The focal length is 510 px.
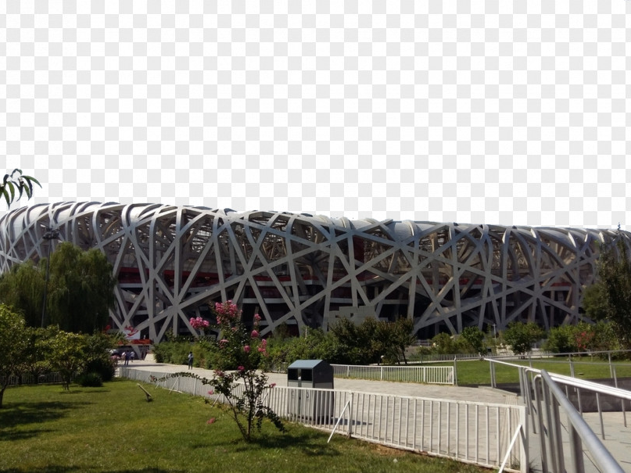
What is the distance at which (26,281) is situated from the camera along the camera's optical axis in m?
37.7

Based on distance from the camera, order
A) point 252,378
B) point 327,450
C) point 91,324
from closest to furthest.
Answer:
point 327,450 → point 252,378 → point 91,324

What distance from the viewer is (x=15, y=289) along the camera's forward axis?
37.1 m

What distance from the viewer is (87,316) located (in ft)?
126

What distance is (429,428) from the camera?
31.5 feet

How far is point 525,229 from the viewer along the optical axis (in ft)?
209

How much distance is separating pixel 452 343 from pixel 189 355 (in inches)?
791

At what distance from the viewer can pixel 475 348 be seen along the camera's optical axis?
133 feet

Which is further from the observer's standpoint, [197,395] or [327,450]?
[197,395]

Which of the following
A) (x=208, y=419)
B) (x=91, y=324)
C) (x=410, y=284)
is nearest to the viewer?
(x=208, y=419)

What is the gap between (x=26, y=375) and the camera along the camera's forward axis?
29949mm

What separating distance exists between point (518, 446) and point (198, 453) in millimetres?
5349

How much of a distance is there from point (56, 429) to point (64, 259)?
102 ft

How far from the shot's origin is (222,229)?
55729mm

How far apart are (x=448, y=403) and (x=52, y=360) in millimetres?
19898

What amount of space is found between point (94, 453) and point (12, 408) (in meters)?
10.2

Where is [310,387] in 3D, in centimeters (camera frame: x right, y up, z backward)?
(-13, -357, -1213)

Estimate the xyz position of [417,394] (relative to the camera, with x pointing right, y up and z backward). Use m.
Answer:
(3.32, -5.12, -16.56)

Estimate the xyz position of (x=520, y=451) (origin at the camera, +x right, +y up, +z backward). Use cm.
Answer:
(274, -288, -682)

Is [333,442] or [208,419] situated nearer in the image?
[333,442]

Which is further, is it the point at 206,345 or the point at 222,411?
the point at 222,411

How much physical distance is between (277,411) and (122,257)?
49.0 metres

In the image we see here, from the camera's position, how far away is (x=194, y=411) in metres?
14.4
